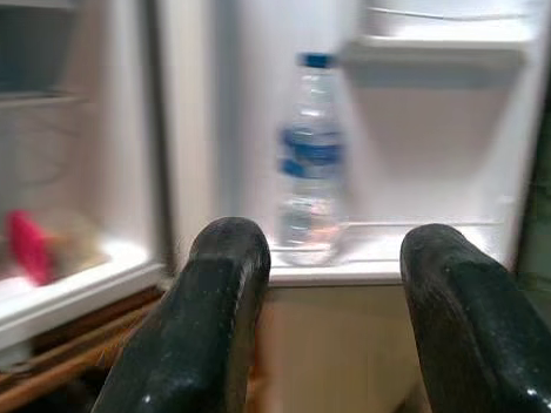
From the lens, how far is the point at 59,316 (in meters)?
0.507

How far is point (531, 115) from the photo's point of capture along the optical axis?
0.433m

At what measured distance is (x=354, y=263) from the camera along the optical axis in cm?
48.8

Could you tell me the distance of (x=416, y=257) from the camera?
9.1cm

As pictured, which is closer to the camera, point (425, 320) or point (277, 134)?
point (425, 320)

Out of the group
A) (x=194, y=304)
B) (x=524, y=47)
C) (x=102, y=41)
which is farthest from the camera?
(x=102, y=41)

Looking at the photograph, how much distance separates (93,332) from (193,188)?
18.3cm

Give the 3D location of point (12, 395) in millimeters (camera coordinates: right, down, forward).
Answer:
(-230, 166, 431)

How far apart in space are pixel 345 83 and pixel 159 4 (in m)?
0.198

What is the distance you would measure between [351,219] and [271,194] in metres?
0.101

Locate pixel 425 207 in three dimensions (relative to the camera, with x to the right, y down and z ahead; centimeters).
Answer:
(16.6, 0.0, 52.1)

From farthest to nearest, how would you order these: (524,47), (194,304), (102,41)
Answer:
(102,41) → (524,47) → (194,304)

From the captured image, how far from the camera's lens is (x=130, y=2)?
48.0 cm

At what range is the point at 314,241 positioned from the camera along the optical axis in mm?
478

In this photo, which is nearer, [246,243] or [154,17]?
[246,243]

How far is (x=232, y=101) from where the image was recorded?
18.49 inches

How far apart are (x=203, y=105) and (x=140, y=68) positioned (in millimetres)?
95

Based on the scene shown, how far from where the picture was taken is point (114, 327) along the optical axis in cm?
52.1

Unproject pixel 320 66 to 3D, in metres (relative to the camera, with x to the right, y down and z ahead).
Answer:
(0.040, -0.126, 0.425)

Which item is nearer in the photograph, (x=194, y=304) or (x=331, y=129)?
(x=194, y=304)

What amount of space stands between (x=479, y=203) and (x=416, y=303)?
45.4cm

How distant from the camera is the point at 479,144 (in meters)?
0.487

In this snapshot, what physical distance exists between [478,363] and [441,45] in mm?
421
